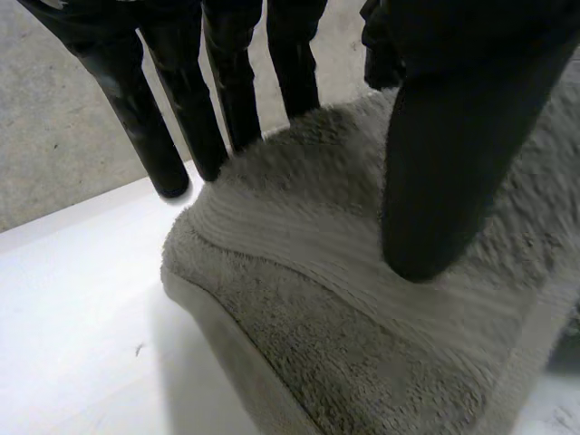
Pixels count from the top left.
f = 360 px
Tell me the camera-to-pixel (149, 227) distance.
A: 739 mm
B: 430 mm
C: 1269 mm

B

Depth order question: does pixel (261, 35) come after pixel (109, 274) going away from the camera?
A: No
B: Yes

B

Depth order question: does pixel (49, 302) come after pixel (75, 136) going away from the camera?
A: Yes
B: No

B

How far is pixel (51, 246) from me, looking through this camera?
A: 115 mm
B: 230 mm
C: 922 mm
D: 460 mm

D

